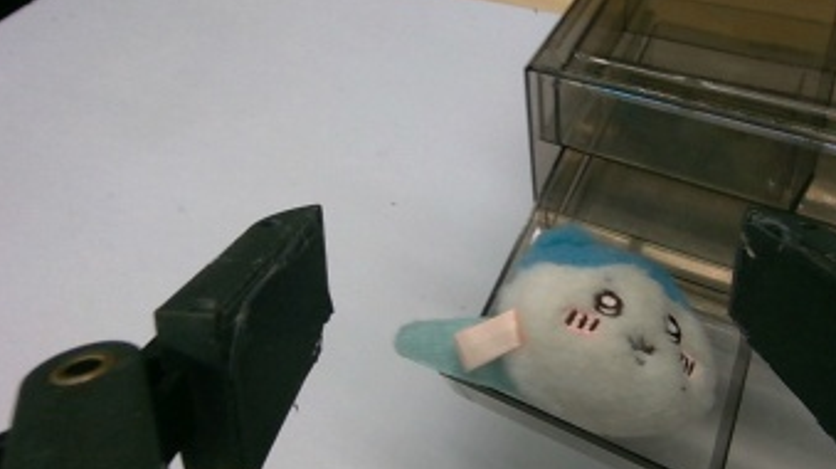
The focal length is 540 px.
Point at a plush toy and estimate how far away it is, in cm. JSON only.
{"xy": [590, 344], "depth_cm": 13.5}
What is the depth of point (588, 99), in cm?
15.6
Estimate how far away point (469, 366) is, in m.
0.137
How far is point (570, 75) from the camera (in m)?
0.153
